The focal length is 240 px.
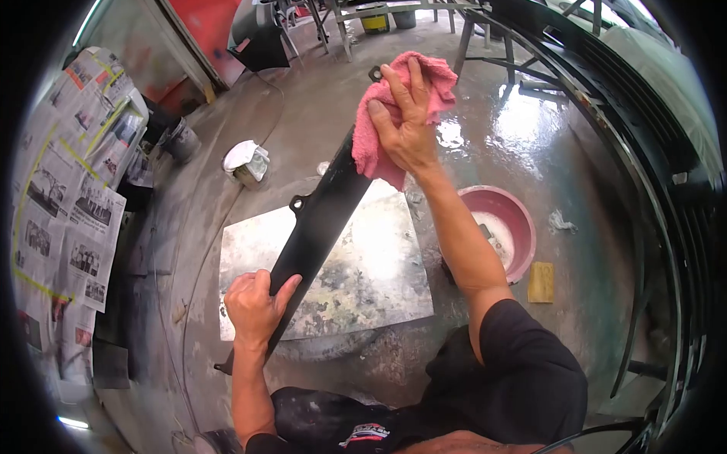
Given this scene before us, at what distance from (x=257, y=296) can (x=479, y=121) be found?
4.059 ft

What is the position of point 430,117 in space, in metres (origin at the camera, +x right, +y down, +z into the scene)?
(0.084, -0.141, 0.270)

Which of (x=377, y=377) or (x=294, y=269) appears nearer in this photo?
(x=294, y=269)

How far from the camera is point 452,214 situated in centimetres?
31.9

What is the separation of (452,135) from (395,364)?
3.225ft

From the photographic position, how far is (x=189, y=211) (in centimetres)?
129.0

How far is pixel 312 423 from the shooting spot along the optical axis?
308 mm

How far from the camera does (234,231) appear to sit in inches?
30.55

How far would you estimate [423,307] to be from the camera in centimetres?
52.7

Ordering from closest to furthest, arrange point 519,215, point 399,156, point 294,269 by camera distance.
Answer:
point 399,156, point 294,269, point 519,215

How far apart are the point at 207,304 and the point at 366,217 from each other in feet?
3.162

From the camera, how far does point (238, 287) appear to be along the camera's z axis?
31.0 centimetres

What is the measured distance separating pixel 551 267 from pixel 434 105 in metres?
0.730

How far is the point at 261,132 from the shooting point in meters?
1.366

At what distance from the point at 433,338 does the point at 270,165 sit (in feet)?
3.693

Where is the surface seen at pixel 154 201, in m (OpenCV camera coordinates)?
(-1.966, -0.249, 1.542)

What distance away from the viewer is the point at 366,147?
284 mm

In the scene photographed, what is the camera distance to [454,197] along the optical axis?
313mm

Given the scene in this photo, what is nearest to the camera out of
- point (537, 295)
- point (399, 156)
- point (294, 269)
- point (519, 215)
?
point (399, 156)

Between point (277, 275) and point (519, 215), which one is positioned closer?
point (277, 275)

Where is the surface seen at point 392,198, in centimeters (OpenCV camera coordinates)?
(8.2, -8.3, 67.3)

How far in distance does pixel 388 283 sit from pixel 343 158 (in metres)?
0.370
